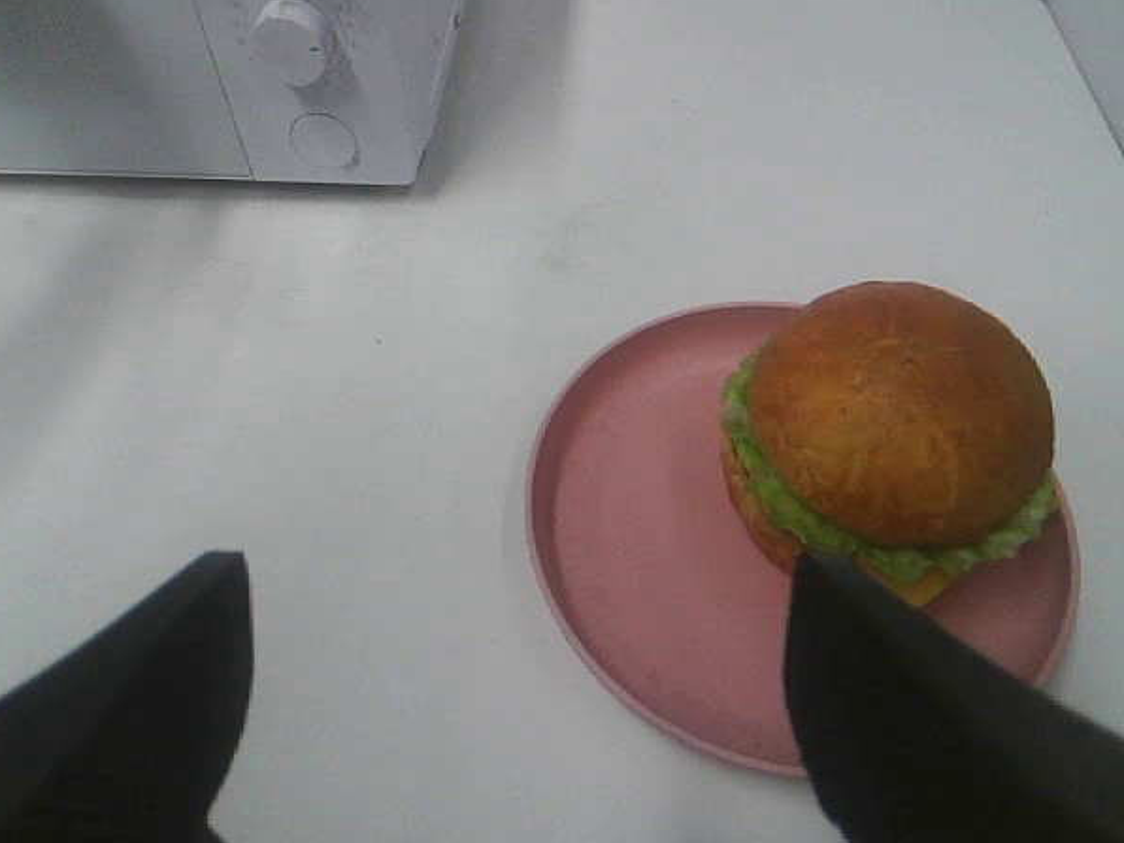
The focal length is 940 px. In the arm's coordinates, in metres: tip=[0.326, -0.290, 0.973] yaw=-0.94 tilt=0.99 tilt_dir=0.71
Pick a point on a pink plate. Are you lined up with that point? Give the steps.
Pink plate: pixel (636, 538)
Where the gripper would land if lowered vertically: below the image
Offset right in the image ~ 0.028 m
Offset up in the image ~ 0.126 m
Image right, in the arm's axes = (cos(yaw), sin(yaw)) = (cos(-0.94), sin(-0.94)) = (0.590, -0.808)
Image up, in the arm's axes = (-sin(yaw), cos(yaw)) = (0.808, 0.590)
Move = offset right * image right + offset up * image up = 0.028 * (0.590, -0.808) + 0.126 * (0.808, 0.590) = (0.118, 0.052) m
Goal = tip + move = (0.326, -0.290) + (0.118, 0.052) = (0.444, -0.238) m
Length of the move = sqrt(0.118**2 + 0.052**2) = 0.129 m
Lined up (within 0.02 m)? 0.129 >= 0.02, so no
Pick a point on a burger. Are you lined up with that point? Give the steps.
Burger: pixel (894, 438)
Where the gripper would land if lowered vertically: below the image
Offset right in the image ~ 0.109 m
Offset up in the image ~ 0.116 m
Image right, in the arm's axes = (cos(yaw), sin(yaw)) = (cos(-0.94), sin(-0.94)) = (0.590, -0.808)
Image up, in the arm's axes = (-sin(yaw), cos(yaw)) = (0.808, 0.590)
Move = offset right * image right + offset up * image up = 0.109 * (0.590, -0.808) + 0.116 * (0.808, 0.590) = (0.158, -0.020) m
Goal = tip + move = (0.326, -0.290) + (0.158, -0.020) = (0.484, -0.310) m
Length of the move = sqrt(0.158**2 + (-0.020)**2) = 0.159 m
Lined up (within 0.02 m)? 0.159 >= 0.02, so no
